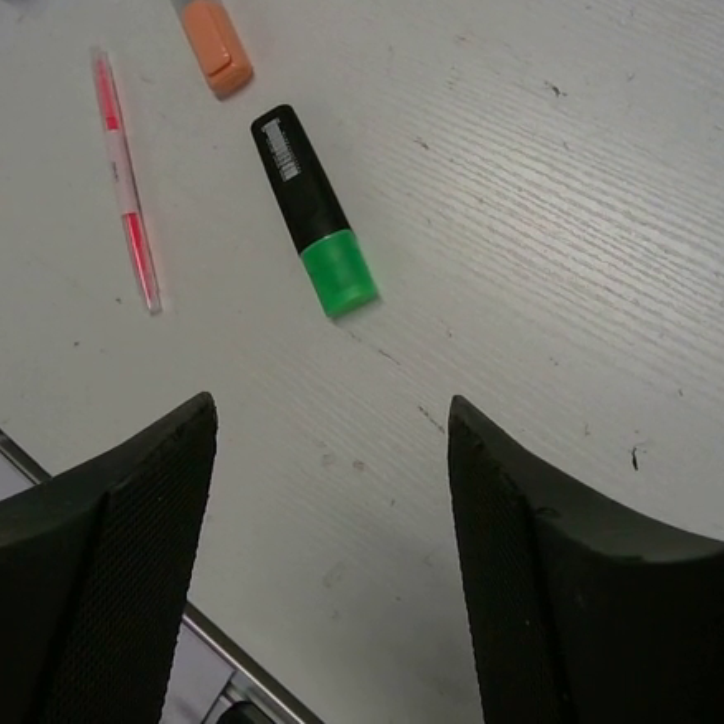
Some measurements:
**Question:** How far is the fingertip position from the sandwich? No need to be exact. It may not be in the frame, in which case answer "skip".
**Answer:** skip

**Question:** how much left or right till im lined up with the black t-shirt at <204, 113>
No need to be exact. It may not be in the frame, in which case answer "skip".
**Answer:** skip

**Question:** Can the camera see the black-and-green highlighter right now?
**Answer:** Yes.

